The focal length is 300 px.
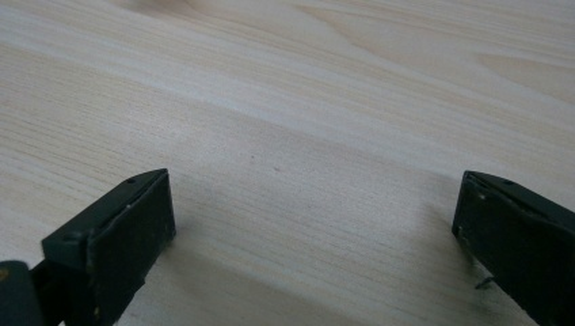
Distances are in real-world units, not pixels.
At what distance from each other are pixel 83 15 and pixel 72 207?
0.337 ft

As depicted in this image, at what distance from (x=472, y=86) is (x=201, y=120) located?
0.12m

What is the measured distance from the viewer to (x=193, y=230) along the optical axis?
3.88 inches

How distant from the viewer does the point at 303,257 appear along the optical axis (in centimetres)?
9.5

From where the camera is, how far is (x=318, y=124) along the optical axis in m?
0.12

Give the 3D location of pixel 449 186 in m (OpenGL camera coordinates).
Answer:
(0.059, -0.008, -0.106)

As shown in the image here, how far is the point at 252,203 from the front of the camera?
103mm

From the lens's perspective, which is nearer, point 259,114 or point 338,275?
point 338,275

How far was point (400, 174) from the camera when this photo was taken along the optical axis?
4.25 inches

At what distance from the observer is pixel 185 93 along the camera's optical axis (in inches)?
4.87

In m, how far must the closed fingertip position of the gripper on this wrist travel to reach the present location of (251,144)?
0.03

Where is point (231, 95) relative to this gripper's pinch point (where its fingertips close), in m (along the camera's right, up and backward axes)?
(-0.032, 0.037, -0.011)

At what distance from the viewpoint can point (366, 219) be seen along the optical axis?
100 mm

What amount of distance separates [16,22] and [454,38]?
0.21 metres

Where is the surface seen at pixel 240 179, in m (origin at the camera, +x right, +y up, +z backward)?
(-0.016, -0.006, -0.107)

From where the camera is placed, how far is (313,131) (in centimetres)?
11.6

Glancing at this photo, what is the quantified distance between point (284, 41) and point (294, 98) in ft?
0.11

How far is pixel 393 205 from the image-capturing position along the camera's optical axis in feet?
0.34

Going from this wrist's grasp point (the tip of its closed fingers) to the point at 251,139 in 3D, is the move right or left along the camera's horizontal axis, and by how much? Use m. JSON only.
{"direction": "left", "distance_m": 0.022}

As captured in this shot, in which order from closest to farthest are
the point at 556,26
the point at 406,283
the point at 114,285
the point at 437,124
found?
the point at 114,285 → the point at 406,283 → the point at 437,124 → the point at 556,26

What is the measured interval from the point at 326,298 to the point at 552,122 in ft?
0.38

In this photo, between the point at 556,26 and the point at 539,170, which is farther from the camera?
the point at 556,26

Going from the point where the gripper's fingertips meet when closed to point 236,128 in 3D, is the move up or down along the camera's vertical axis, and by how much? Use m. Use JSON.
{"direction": "up", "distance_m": 0.022}

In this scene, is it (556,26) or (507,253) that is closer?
(507,253)

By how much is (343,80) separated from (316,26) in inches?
1.41

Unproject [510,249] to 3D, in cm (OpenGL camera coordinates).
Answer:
(5.3, -2.0, -6.9)

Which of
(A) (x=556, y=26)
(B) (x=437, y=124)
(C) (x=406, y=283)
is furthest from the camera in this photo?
(A) (x=556, y=26)
